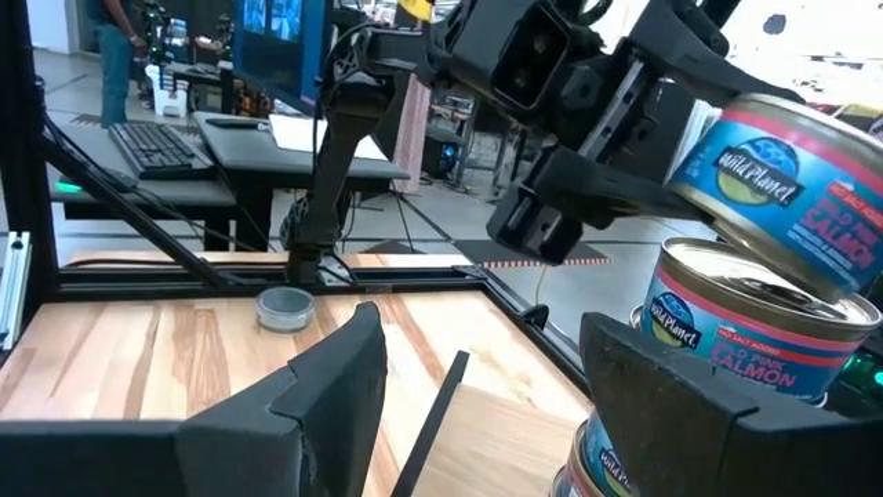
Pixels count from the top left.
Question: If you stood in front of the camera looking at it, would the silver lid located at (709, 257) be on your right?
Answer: no

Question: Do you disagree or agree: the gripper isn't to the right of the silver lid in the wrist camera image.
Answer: agree

